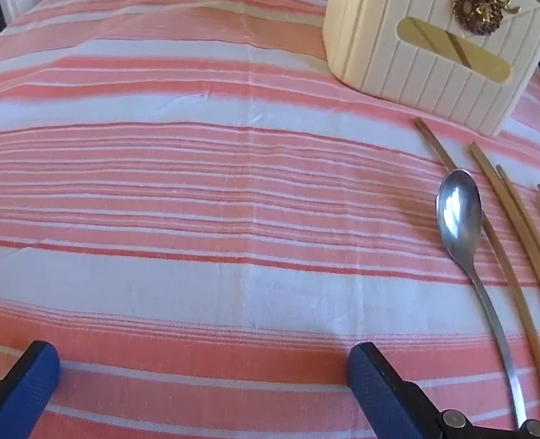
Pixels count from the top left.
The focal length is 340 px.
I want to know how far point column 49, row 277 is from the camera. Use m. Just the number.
0.109
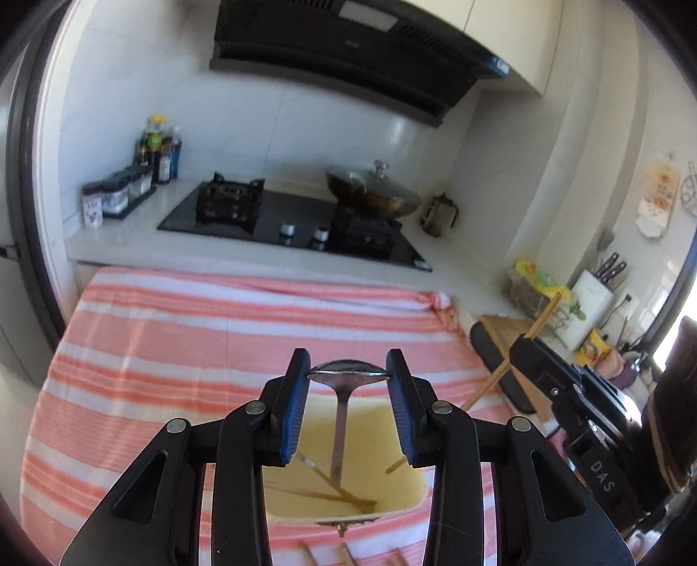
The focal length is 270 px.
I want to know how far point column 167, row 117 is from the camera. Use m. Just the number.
0.696
